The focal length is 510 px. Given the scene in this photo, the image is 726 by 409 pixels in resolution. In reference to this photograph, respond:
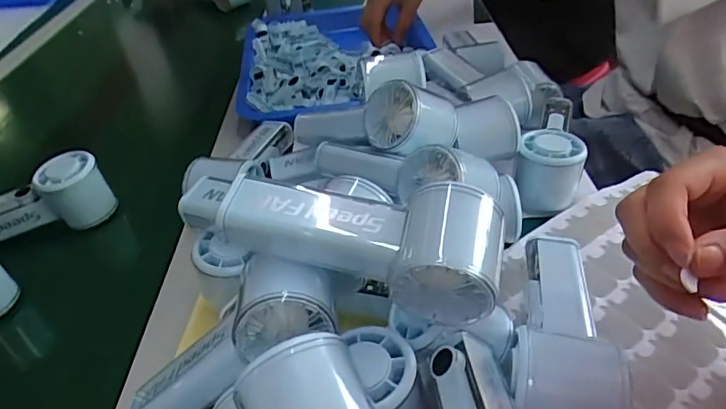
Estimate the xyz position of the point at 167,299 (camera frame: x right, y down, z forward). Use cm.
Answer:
(-22.4, 10.9, 58.6)

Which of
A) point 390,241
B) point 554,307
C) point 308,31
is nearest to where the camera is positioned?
point 390,241

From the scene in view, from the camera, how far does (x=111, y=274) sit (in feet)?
1.761

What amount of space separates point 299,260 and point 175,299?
0.367 meters

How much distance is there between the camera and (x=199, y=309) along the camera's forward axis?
1.301 ft

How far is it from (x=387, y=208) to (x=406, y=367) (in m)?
0.087

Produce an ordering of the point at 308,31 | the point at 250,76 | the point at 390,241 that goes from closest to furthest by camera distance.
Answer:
the point at 390,241 → the point at 250,76 → the point at 308,31

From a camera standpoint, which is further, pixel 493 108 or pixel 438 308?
pixel 493 108

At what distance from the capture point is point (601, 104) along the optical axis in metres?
0.786

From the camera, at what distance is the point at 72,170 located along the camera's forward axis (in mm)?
484

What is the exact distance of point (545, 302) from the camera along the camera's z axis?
336 mm

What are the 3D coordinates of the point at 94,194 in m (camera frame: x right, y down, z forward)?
(-0.269, -0.010, 0.508)

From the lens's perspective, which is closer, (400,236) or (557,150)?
(400,236)

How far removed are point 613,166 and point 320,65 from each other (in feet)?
1.371

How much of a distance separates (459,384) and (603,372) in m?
0.084

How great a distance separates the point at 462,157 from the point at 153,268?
37.8 cm

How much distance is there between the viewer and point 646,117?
70.2cm

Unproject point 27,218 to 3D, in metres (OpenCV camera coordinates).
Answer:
(-0.322, 0.014, 0.488)

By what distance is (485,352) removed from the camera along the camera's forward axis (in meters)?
0.297

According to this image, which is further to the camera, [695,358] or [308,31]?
[308,31]

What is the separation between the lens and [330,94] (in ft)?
2.016

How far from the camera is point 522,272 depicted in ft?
1.310

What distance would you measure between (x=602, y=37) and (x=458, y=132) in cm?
71.3
